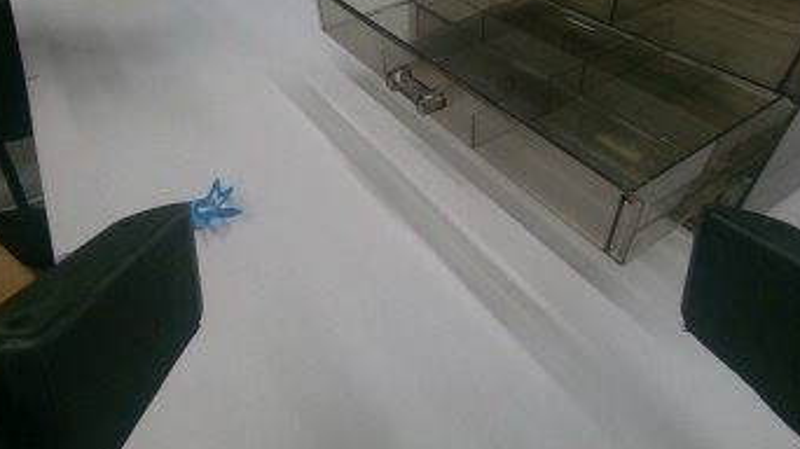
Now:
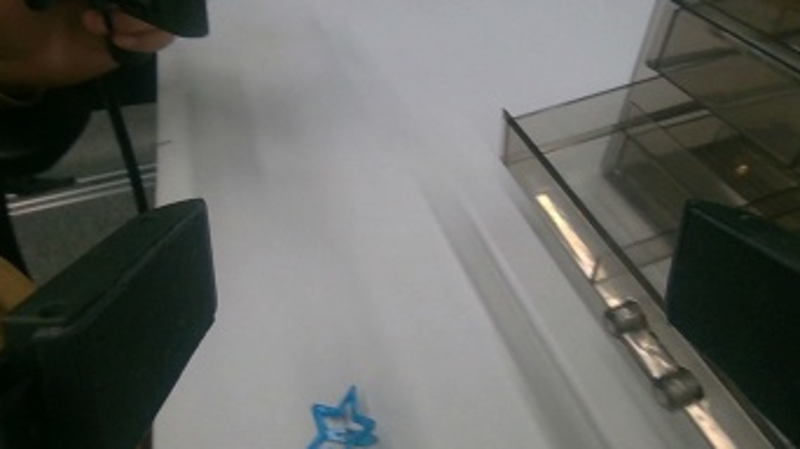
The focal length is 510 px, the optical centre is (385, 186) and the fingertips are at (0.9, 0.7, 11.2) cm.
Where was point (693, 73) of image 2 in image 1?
out of view
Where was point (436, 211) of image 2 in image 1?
[281, 85]
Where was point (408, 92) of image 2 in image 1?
[255, 20]
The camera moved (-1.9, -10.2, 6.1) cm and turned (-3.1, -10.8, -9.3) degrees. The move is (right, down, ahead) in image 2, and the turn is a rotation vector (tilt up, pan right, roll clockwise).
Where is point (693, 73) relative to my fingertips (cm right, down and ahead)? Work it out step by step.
In image 1: out of view, so can't triangulate
Depth ≈ 21.2 cm
Right of the camera = (x - centre x) · depth / focal length = (693 - 385) · 21.2 / 510 = 12.8 cm
Down from the camera = (y - centre y) · depth / focal length = (73 - 186) · 21.2 / 510 = -4.7 cm
From the fingertips = (right, down, depth) - fingertips = (12.8, -4.7, 21.2) - (0.9, 0.7, 11.2) = (11.9, -5.4, 10.0) cm
Between the fingers? no
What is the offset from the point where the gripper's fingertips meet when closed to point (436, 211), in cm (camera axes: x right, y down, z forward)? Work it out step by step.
In image 1: (281, 85)
Lens distortion: small
Corrected for the turn = (281, 85) rotated by (3.1, 10.8, 9.3) degrees = (397, 50)
Disparity in y = 50 - 211 = -161 px
Pixels from centre = 50 - 186 = -136 px
Depth = (focal length · move down - pixels from centre · move ahead) / disparity = (510 · (-10.2) - (-136) · 6.1) / (-161) = (-5202 - (-829.6)) / (-161) = -4372.4 / (-161) = 27.2 cm
Right of the camera = (x - centre x) · depth / focal length = (436 - 385) · 27.2 / 510 = 2.7 cm
Down from the camera = (y - centre y) · depth / focal length = (211 - 186) · 27.2 / 510 = 1.3 cm
From the fingertips = (right, down, depth) - fingertips = (2.7, 1.3, 27.2) - (0.9, 0.7, 11.2) = (1.8, 0.6, 16.0) cm
Between the fingers? no
